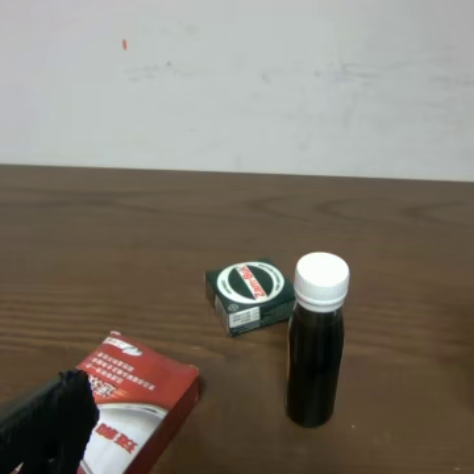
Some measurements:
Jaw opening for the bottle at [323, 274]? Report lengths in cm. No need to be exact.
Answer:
3 cm
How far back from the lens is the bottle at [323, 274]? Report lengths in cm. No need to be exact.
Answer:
23 cm
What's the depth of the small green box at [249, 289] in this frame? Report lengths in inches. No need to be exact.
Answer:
14 in
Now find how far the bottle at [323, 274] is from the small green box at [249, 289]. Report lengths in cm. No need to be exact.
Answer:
13 cm
